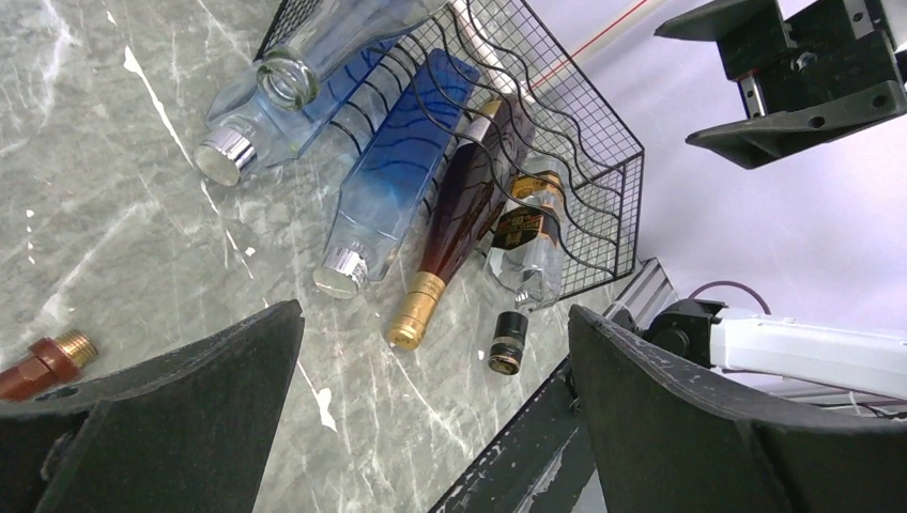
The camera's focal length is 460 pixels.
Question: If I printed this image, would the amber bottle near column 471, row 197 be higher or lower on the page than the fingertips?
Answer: The amber bottle near column 471, row 197 is higher in the image.

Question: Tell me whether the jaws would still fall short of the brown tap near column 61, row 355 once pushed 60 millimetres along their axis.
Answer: nope

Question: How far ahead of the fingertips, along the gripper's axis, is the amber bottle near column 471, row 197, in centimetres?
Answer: Approx. 25.3 centimetres.

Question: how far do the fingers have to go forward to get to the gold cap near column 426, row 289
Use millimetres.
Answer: Approximately 147 millimetres.

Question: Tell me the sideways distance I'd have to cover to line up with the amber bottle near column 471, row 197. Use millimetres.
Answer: Just about 22 millimetres right.

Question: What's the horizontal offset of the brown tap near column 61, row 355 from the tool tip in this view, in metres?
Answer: It comes to 0.202 metres left.

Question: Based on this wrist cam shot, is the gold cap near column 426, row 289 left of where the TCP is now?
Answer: yep

